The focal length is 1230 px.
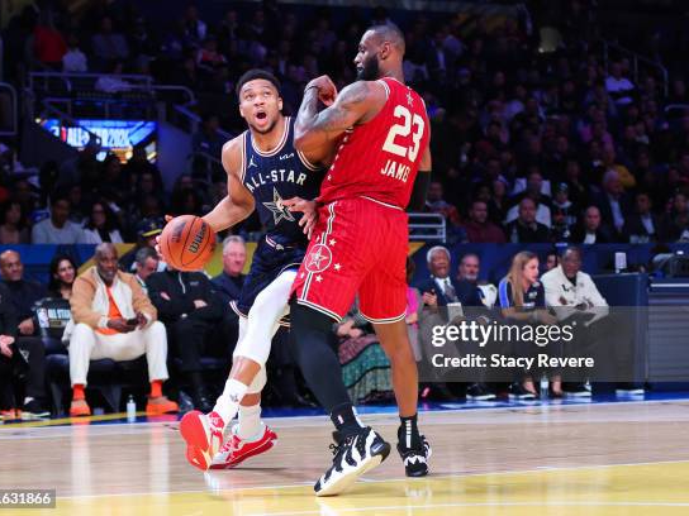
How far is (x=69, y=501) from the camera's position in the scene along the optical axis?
16.0ft

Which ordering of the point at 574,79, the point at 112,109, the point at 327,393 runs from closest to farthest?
the point at 327,393 → the point at 112,109 → the point at 574,79

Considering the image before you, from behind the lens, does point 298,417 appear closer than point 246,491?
No

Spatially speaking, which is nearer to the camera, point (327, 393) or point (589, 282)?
point (327, 393)

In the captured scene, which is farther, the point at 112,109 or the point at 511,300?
the point at 112,109

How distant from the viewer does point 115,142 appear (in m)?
15.3

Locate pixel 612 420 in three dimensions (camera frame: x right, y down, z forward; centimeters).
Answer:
(183, 111, 839)

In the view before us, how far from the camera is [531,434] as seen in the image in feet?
24.5

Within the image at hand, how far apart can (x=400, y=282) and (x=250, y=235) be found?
19.3 feet

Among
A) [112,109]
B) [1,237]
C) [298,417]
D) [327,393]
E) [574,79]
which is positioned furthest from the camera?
[574,79]

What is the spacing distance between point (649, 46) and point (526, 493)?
17.3m

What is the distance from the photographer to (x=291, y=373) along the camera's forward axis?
10329 mm

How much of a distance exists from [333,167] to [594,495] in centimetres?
176

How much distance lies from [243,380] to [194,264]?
0.74m

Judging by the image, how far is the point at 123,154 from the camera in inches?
600

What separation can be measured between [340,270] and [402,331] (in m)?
0.64

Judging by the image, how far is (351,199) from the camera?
5.28m

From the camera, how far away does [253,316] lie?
5.59 metres

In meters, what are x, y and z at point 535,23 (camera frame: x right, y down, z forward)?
(3.32, -4.09, 21.35)

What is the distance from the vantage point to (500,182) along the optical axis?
46.9 ft

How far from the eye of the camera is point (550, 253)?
38.1ft

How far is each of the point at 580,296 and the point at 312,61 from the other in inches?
270

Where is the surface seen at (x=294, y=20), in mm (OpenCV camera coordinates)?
(-732, -3476, 17970)
